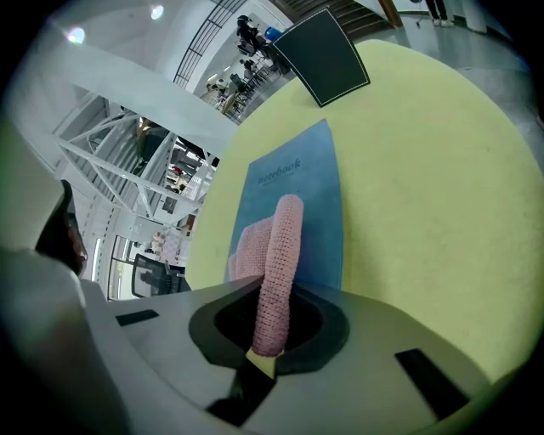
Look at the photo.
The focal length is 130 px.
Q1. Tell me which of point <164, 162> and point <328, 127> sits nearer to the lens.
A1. point <328, 127>

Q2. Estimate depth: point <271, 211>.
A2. 0.137 meters

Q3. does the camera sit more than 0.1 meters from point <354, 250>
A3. no

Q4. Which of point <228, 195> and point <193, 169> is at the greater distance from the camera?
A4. point <193, 169>

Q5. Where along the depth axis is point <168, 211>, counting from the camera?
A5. 4.250 meters

